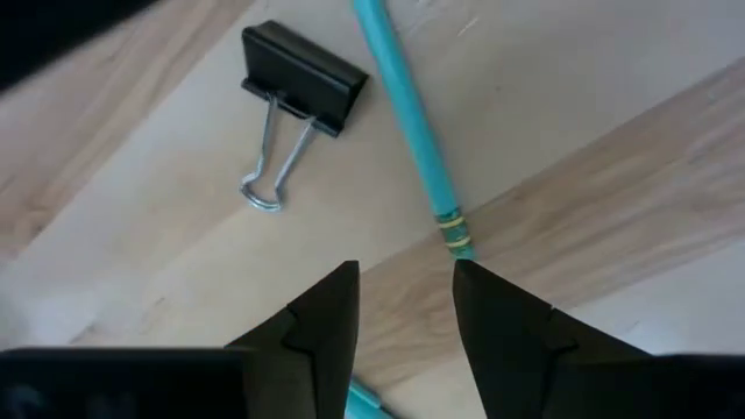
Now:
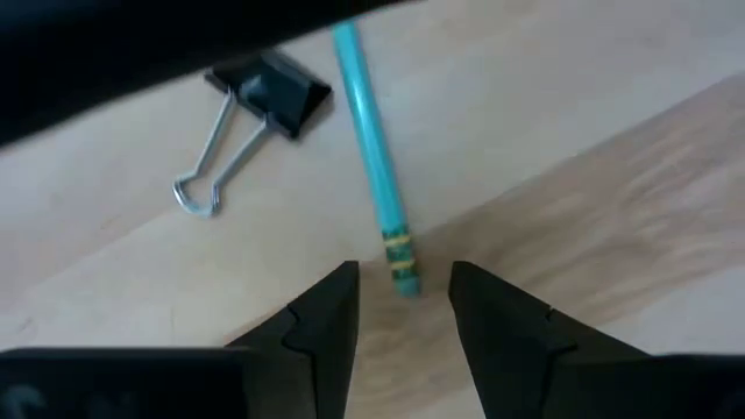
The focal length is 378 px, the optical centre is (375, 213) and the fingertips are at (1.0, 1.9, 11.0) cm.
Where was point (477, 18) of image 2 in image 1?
out of view
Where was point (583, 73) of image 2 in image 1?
out of view
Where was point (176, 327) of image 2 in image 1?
[266, 307]
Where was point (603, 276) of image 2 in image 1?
[666, 228]
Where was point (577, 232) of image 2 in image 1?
[639, 191]
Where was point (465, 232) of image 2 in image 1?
[519, 202]
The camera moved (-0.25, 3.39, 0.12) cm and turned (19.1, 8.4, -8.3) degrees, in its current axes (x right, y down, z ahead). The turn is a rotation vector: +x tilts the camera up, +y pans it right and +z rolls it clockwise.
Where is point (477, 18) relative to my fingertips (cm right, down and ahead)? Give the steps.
In image 1: out of view, so can't triangulate
Depth ~ 10.9 cm
Right of the camera = (x - centre x) * depth / focal length = (477 - 375) * 10.9 / 378 = 2.9 cm
Down from the camera = (y - centre y) * depth / focal length = (18 - 213) * 10.9 / 378 = -5.6 cm
Offset = (right, down, depth) - fingertips = (2.9, -5.6, 10.9) - (1.0, 1.9, 11.0) = (1.9, -7.5, -0.1) cm
Between the fingers? no
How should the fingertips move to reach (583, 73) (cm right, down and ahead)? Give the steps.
In image 1: out of view, so can't triangulate
Depth ~ 10.7 cm
Right of the camera = (x - centre x) * depth / focal length = (583 - 375) * 10.7 / 378 = 5.9 cm
Down from the camera = (y - centre y) * depth / focal length = (73 - 213) * 10.7 / 378 = -4.0 cm
Offset = (right, down, depth) - fingertips = (5.9, -4.0, 10.7) - (1.0, 1.9, 11.0) = (4.9, -5.9, -0.3) cm
Between the fingers? no
